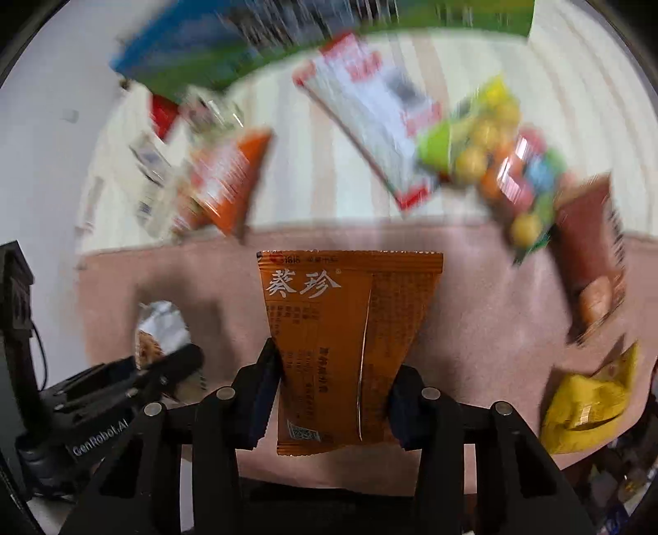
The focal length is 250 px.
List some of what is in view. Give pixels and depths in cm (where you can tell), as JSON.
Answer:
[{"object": "candy ball bag", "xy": [498, 156]}, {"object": "brown packet", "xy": [591, 255]}, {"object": "long red-white packet", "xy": [370, 111], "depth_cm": 16.8}, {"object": "orange snack packet", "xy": [349, 324], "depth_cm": 8.7}, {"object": "yellow packet", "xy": [587, 407]}]

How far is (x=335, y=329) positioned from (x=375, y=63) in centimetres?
22.0

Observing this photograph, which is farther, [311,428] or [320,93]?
[320,93]

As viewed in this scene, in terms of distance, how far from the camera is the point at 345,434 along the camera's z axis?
3.86 inches

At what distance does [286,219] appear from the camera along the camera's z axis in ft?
0.652

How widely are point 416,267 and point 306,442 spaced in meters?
0.094

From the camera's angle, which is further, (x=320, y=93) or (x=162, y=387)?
(x=320, y=93)

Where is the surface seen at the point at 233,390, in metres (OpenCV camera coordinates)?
(-0.032, 0.039, 0.077)

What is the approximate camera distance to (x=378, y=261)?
3.21 inches

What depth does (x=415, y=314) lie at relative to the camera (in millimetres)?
81

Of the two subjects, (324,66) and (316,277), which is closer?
(316,277)

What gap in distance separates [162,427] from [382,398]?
80 millimetres

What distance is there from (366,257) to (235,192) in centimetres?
16.8

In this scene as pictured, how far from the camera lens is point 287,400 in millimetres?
101

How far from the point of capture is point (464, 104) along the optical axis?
0.455ft

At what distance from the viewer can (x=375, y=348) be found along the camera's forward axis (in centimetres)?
8.6

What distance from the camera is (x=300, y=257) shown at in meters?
0.088

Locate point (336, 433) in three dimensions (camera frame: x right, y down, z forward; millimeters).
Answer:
(4, 70, 99)
